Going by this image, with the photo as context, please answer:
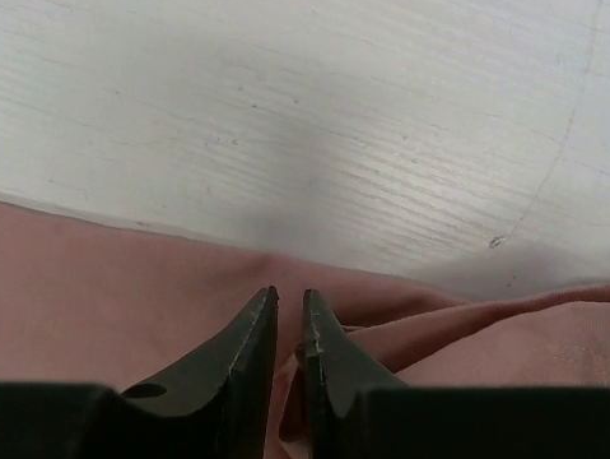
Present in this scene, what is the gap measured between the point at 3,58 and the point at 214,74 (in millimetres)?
69

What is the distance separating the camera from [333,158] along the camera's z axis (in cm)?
16.8

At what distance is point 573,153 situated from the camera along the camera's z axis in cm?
16.8

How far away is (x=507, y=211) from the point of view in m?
0.171

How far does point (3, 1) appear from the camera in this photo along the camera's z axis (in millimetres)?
161

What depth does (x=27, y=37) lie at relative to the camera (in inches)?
6.40

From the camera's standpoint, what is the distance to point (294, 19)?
16.2cm

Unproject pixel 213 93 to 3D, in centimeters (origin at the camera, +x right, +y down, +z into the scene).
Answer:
(-3.0, -4.4, 16.5)

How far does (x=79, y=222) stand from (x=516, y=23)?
0.522 feet

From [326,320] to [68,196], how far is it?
106 mm

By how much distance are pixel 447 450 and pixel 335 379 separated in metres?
0.052

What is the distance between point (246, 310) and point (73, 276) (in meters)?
0.080

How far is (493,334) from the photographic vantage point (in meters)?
0.158

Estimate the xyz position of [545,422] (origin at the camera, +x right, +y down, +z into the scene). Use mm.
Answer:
(16, 13, 32)

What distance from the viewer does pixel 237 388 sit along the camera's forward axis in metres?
0.077

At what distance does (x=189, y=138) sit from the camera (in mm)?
167

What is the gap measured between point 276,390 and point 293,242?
0.050 meters

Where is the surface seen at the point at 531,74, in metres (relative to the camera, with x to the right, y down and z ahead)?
(0.075, -0.051, 0.165)
